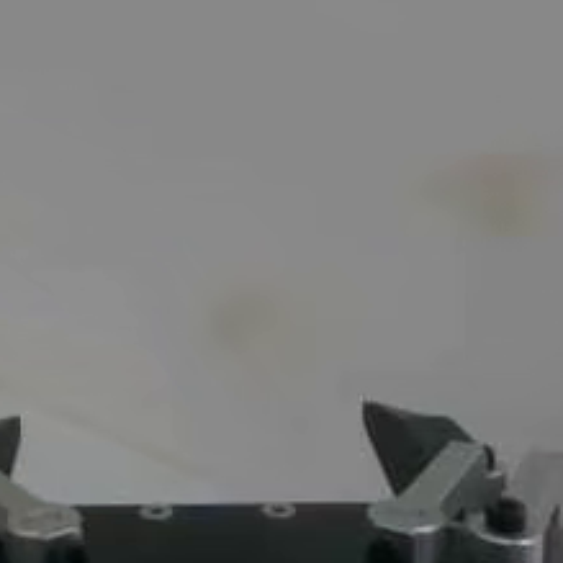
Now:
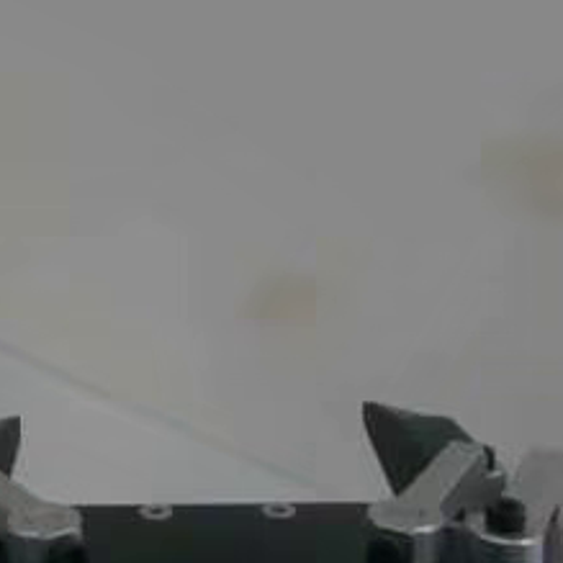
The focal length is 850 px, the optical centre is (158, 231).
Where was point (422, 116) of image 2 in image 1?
[373, 141]
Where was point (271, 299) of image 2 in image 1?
[227, 321]
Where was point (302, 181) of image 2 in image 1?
[256, 204]
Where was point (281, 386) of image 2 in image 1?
[238, 408]
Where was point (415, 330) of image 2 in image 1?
[369, 351]
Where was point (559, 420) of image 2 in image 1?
[510, 438]
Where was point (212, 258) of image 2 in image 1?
[168, 281]
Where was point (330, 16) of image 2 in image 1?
[282, 43]
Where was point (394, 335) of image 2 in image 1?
[348, 356]
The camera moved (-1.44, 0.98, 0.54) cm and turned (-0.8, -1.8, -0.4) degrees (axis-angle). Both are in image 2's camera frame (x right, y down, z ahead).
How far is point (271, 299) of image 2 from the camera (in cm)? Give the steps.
In image 1: (227, 321)
Lens distortion: small
Without the rotation = (227, 321) rotated by (0.8, 1.8, 0.4) degrees = (253, 310)
Parallax in x = 253 − 271 = -18 px
Pixels from centre = 253 − 158 = 95 px
Depth = (focal length × move right − pixels from centre × move ahead) / parallax = (850 × (-1.44) − 95 × 0.54) / (-18) = (-1224 − 51.3) / (-18) = -1275.3 / (-18) = 70.8 cm
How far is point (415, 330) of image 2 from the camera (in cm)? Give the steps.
In image 1: (369, 351)
Lens distortion: small
Without the rotation = (369, 351) rotated by (0.8, 1.8, 0.4) degrees = (396, 341)
Parallax in x = 396 − 415 = -19 px
Pixels from centre = 396 − 158 = 238 px
Depth = (focal length × move right − pixels from centre × move ahead) / parallax = (850 × (-1.44) − 238 × 0.54) / (-19) = (-1224 − 128.52) / (-19) = -1352.52 / (-19) = 71.2 cm
